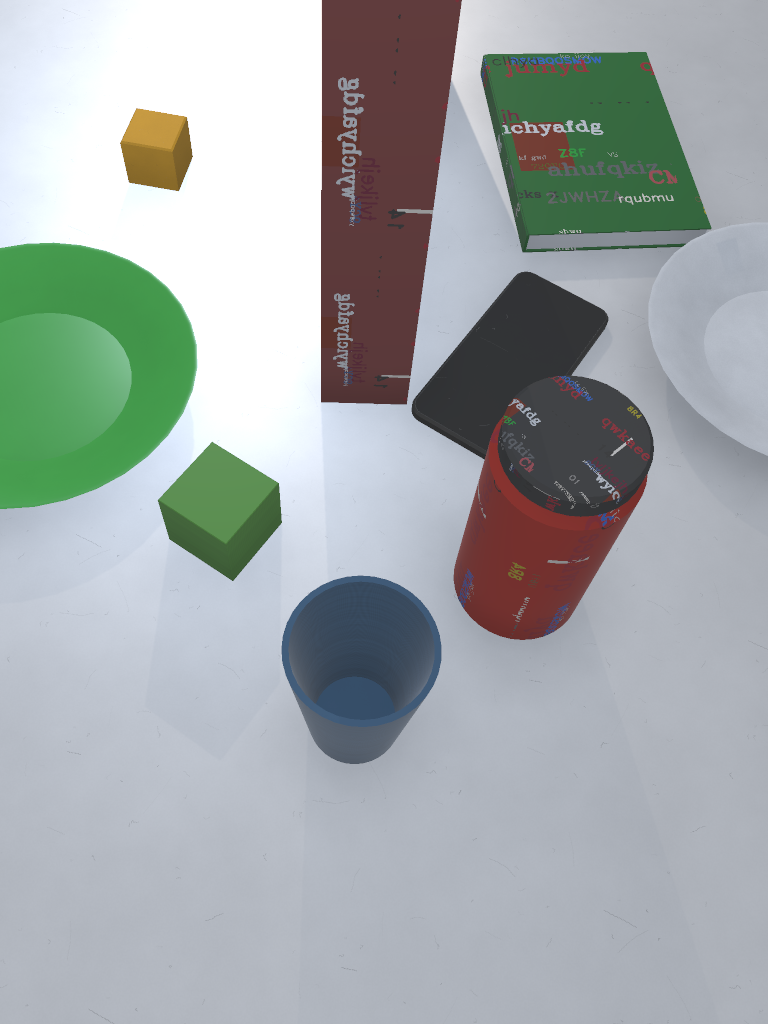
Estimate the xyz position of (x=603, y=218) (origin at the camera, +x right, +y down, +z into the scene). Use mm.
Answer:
(152, -203, 655)

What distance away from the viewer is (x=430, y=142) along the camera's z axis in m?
0.417

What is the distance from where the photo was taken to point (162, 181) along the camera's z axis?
2.167 ft

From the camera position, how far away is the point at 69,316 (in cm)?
60.2

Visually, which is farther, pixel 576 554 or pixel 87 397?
pixel 87 397

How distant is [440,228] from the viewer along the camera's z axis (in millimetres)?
665

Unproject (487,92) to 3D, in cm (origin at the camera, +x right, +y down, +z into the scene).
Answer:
(8.0, -32.2, 72.9)

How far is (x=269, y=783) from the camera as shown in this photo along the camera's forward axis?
1.549 feet

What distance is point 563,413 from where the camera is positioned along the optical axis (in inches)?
15.99

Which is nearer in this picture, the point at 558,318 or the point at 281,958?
the point at 281,958

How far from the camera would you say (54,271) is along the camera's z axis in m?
0.605

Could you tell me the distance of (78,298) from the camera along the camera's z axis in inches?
23.79

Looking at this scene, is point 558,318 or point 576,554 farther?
point 558,318

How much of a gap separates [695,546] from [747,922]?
0.663ft

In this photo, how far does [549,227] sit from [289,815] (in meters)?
0.420

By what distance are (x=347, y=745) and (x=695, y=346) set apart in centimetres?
35.9

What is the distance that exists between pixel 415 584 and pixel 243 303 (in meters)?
0.227
